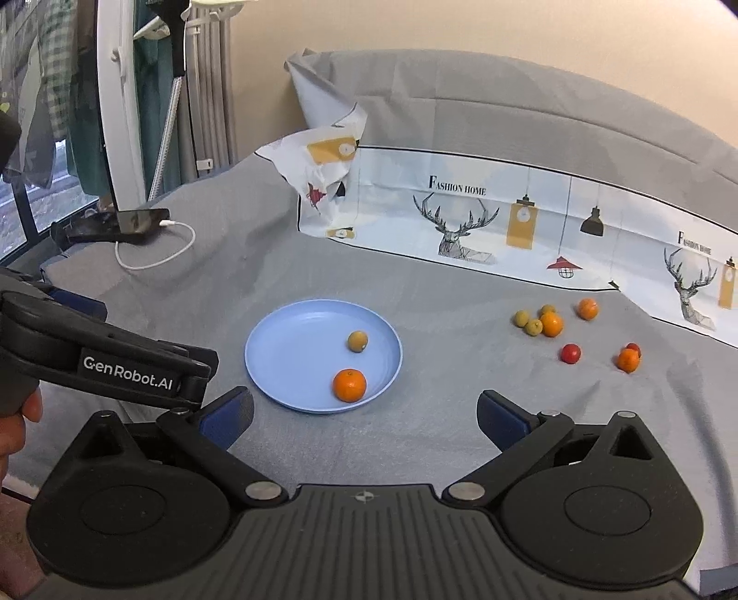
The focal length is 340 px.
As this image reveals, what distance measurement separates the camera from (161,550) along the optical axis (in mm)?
36

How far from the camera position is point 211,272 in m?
0.448

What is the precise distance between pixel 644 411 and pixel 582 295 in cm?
26.8

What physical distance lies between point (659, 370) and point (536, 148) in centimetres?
48.9

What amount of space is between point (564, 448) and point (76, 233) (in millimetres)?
547

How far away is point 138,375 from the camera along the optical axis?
0.106 metres

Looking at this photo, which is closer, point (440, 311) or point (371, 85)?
point (440, 311)

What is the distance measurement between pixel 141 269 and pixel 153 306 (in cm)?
5.7

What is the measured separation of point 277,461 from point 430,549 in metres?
0.315

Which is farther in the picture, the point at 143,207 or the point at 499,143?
the point at 499,143

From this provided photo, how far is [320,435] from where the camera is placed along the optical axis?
345 mm

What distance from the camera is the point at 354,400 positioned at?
37.4 centimetres

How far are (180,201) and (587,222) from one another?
30.23 inches

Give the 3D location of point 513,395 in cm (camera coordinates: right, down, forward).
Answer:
(18.2, 10.6, 39.3)

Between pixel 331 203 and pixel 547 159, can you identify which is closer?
pixel 547 159

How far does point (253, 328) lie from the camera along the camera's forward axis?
1.554 feet

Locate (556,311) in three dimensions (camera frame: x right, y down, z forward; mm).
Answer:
(324, 2, 529)

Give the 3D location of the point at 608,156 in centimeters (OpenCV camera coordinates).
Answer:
(50.4, -32.1, 53.8)

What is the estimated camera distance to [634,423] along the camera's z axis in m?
0.071

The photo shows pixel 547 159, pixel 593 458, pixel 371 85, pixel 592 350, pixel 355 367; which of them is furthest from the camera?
pixel 371 85

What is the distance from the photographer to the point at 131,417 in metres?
0.295

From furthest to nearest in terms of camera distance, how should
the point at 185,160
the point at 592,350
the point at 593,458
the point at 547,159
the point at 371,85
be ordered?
the point at 185,160, the point at 371,85, the point at 547,159, the point at 592,350, the point at 593,458

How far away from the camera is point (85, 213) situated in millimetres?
1765
